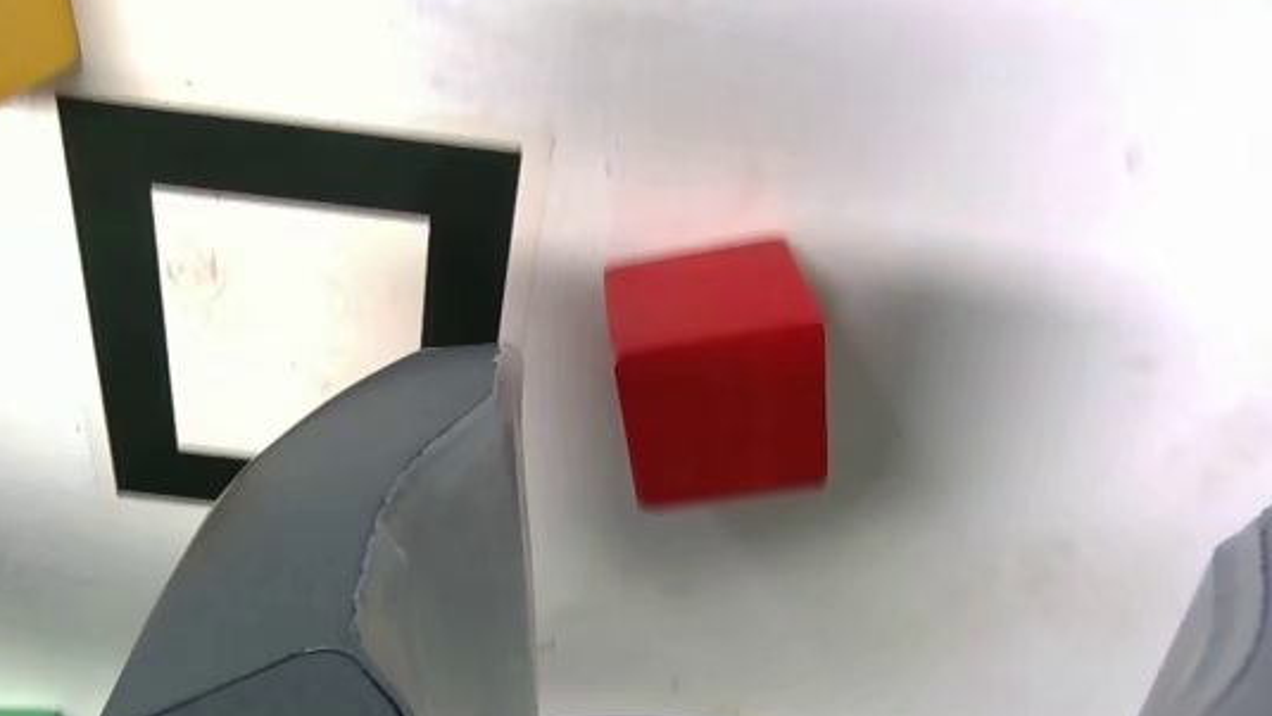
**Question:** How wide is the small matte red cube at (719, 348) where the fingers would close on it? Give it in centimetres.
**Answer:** 3.8 centimetres.

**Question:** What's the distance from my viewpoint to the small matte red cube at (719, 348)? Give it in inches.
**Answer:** 6.7 inches.

